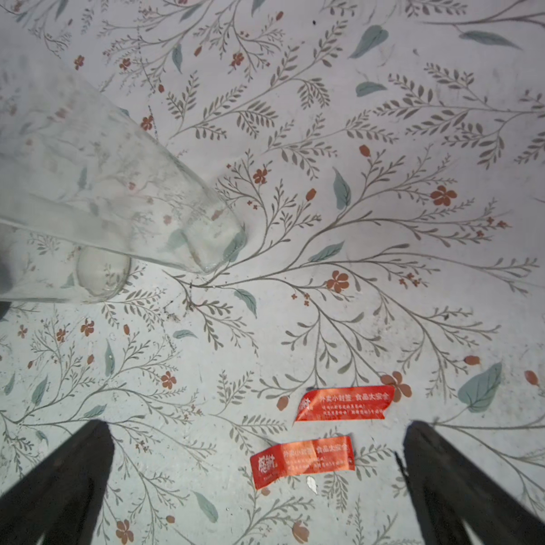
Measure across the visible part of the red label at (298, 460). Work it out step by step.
Physical span ≈ 7.2 cm
Edge pixels: (252, 470), (352, 450)
Span in the image = √((352 − 252)² + (470 − 450)²) = 102 px
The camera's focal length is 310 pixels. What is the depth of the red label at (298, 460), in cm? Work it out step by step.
Distance = focal length × physical span ÷ span in the image = 310 × 7.2 ÷ 102 = 21.9 cm
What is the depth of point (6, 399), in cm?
33.0
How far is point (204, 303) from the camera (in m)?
0.266
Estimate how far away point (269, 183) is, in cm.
26.1
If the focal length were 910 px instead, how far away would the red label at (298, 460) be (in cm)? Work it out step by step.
Distance = focal length × physical span ÷ span in the image = 910 × 7.2 ÷ 102 = 64.2 cm
